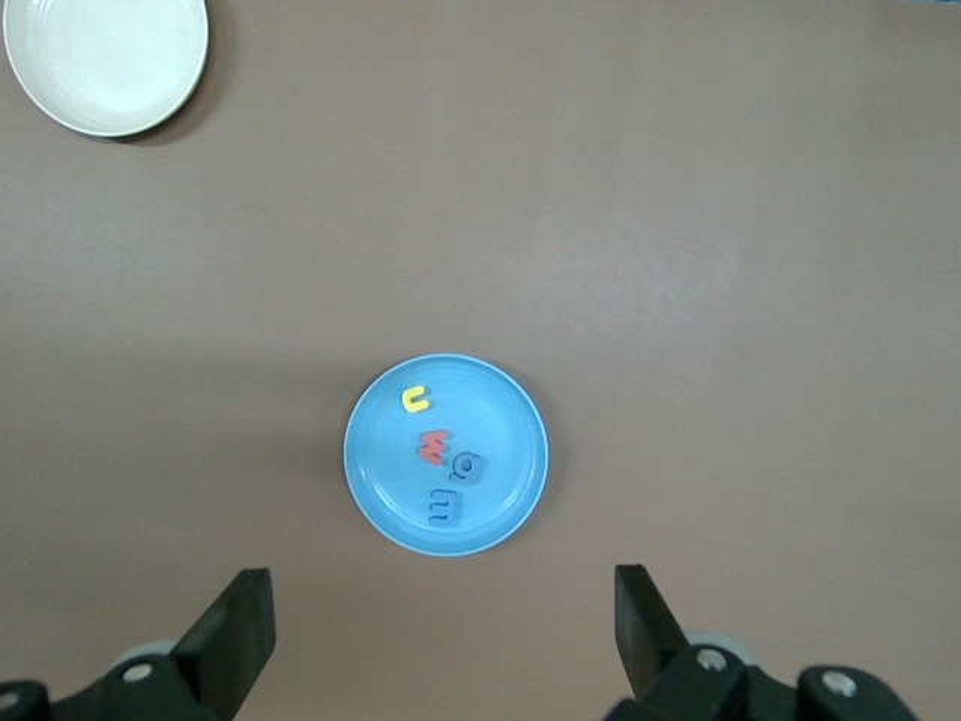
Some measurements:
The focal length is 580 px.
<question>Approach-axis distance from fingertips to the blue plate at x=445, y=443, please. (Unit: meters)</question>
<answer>0.408 meters more.</answer>
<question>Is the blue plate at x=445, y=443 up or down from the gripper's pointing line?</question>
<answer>It's down.</answer>
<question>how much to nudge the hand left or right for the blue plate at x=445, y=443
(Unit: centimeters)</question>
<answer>2.4 centimeters left, roughly.</answer>
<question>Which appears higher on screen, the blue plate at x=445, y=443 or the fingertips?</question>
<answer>In the picture, the blue plate at x=445, y=443 appears higher than the fingertips.</answer>
